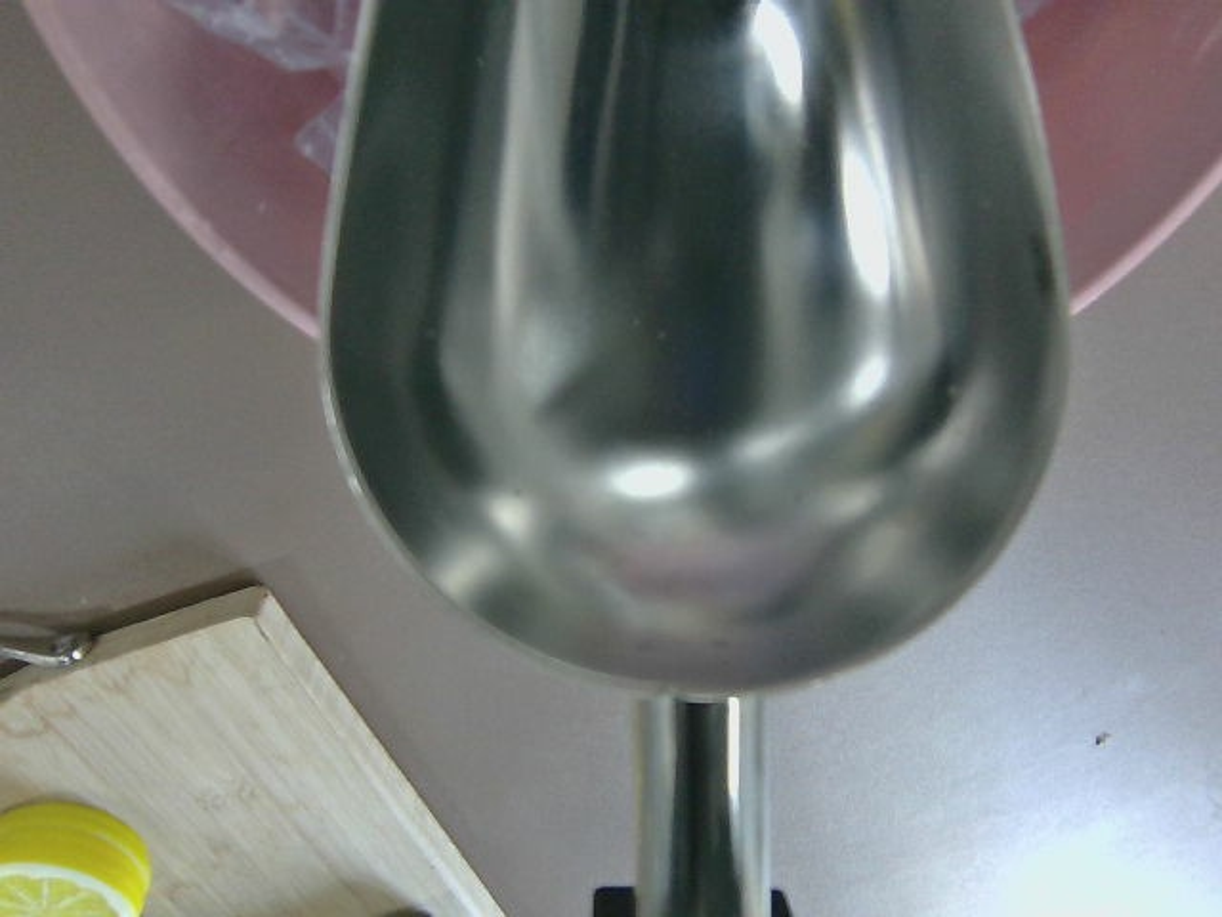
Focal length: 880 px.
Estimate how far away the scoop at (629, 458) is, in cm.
13.2
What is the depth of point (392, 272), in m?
0.119
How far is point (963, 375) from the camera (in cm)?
13.0
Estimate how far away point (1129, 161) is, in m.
0.166
